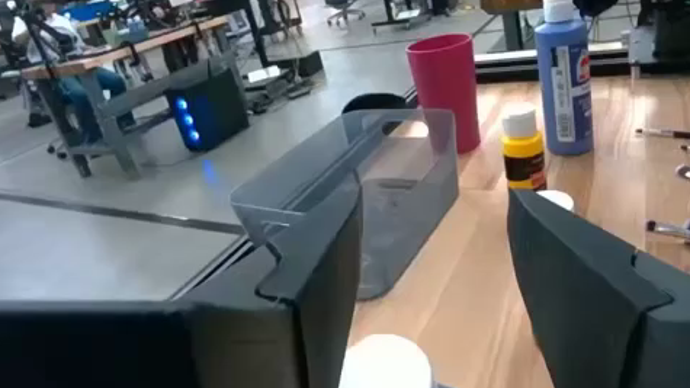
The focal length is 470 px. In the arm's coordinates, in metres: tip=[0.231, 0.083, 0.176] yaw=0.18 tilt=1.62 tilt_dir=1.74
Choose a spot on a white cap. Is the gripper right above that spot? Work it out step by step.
White cap: pixel (392, 365)
Where the gripper would land: below the image
Gap right in the image ≈ -0.024 m
Gap up in the image ≈ 0.021 m
Image right, in the arm's axes = (cos(yaw), sin(yaw)) = (cos(0.18), sin(0.18)) = (0.984, 0.179)
Image up, in the arm's axes = (-sin(yaw), cos(yaw)) = (-0.179, 0.984)
Move = gap right × image right + gap up × image up = -0.024 × (0.984, 0.179) + 0.021 × (-0.179, 0.984) = (-0.027, 0.016) m
Goal = tip + move = (0.231, 0.083) + (-0.027, 0.016) = (0.204, 0.099) m
Distance to move = √((-0.027)² + 0.016²) = 0.031 m
Lined up (within 0.02 m)? 0.031 ≥ 0.02, so no
